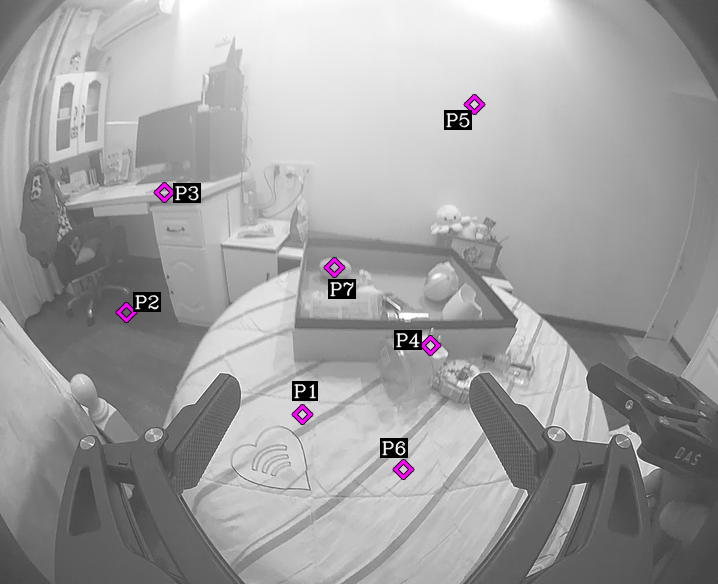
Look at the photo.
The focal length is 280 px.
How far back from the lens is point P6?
About 0.195 m
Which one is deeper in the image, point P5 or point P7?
Point P5
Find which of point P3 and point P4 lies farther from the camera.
Point P3
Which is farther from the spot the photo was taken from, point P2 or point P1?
Point P2
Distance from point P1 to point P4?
About 0.144 m
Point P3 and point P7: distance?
About 1.056 m
